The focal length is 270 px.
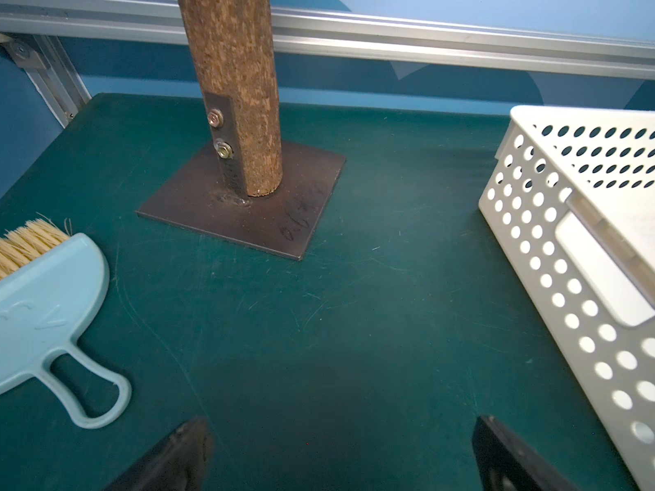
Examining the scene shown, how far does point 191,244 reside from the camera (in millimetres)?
215

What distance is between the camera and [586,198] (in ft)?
0.458

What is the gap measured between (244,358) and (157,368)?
4.7 centimetres

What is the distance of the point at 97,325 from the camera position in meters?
0.172

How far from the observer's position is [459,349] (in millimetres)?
170

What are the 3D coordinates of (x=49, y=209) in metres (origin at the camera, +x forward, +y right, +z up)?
(0.233, -0.219, 0.026)

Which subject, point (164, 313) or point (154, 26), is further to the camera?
point (154, 26)

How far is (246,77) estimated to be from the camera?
0.584ft

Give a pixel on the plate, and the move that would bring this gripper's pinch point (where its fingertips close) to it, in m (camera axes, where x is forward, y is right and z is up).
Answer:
[245, 203], offset (0.149, -0.075, 0.089)

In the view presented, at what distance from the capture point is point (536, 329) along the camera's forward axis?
0.589ft

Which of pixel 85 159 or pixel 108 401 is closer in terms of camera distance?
pixel 108 401

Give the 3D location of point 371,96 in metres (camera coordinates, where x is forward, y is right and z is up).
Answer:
(0.386, 0.061, 0.188)

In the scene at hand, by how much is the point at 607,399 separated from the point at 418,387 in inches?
3.90

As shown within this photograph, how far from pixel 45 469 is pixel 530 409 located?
0.823ft

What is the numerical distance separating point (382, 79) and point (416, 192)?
188 millimetres

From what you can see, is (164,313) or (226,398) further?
(164,313)

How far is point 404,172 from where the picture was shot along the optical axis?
0.286 meters

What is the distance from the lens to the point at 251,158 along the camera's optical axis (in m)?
0.216

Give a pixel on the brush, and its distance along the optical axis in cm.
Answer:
(19, 315), 16.6 cm
